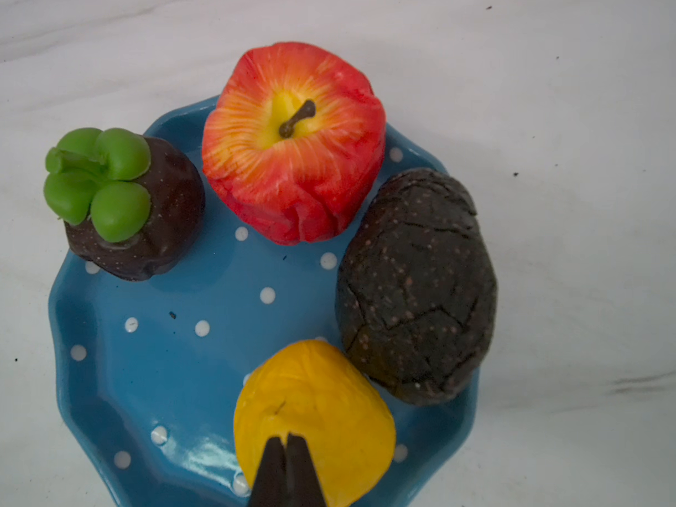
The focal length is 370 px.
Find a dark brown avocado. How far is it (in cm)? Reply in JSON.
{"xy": [417, 285], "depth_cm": 11.4}
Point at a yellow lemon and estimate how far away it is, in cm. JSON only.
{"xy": [334, 401], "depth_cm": 11.4}
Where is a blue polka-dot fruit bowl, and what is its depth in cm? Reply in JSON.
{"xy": [134, 395], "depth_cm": 17.7}
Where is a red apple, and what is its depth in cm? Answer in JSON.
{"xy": [292, 141], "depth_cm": 12.0}
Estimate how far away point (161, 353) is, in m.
0.179
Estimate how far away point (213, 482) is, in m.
0.163
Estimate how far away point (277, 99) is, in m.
0.124
